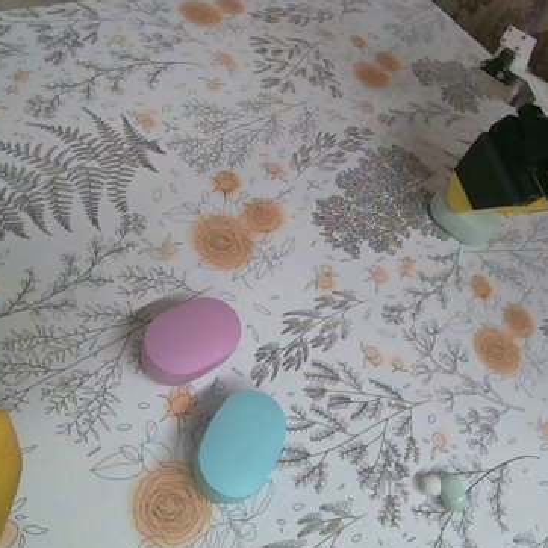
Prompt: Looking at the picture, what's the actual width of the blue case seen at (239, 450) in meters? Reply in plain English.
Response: 0.040 m, roughly.

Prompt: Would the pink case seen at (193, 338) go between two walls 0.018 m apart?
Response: no

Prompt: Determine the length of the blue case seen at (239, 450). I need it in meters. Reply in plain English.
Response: Roughly 0.060 m.

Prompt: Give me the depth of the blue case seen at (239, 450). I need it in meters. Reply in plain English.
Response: About 0.308 m.

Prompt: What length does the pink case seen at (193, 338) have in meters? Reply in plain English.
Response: Approximately 0.060 m.

